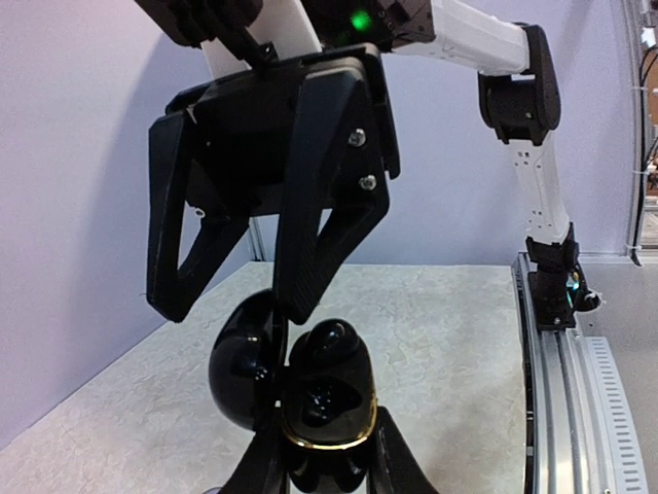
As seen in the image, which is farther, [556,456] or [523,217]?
[523,217]

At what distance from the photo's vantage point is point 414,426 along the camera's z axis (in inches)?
14.67

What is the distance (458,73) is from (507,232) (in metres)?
0.372

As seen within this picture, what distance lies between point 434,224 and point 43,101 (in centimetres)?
86.7

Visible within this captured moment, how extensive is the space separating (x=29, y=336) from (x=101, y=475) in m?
0.287

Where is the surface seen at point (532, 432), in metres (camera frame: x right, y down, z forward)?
(0.237, 0.220, 0.315)

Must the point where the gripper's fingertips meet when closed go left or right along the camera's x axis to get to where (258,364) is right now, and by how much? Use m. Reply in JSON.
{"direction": "left", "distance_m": 0.017}

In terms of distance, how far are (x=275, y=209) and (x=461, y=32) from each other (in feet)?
0.766

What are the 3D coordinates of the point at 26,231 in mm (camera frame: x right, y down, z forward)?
(-512, -19, 447)

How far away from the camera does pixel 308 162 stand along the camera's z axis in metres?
0.100

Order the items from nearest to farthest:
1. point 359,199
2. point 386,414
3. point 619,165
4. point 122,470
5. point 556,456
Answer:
point 386,414 < point 359,199 < point 556,456 < point 122,470 < point 619,165

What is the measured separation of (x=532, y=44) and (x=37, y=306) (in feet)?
2.693

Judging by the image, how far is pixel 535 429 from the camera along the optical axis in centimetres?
31.6

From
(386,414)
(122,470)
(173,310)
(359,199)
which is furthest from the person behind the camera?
(122,470)

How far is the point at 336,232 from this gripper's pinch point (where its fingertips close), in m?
0.067

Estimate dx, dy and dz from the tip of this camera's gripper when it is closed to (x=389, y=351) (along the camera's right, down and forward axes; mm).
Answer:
(98, 118, 430)

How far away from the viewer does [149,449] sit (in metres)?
0.374

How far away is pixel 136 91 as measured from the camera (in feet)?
2.130

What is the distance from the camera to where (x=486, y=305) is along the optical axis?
0.584 meters

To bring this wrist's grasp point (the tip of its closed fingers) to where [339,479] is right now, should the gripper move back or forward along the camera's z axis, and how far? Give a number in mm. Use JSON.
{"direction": "back", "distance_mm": 22}

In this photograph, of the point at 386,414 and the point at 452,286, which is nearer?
the point at 386,414

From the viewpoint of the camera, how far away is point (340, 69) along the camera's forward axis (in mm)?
111

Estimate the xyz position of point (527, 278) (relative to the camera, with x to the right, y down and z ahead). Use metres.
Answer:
(0.408, 0.074, 0.627)

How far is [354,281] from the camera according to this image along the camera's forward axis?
2.544 ft

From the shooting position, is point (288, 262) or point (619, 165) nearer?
point (288, 262)

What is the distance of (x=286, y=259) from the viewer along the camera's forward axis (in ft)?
0.308

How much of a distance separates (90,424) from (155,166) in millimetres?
531
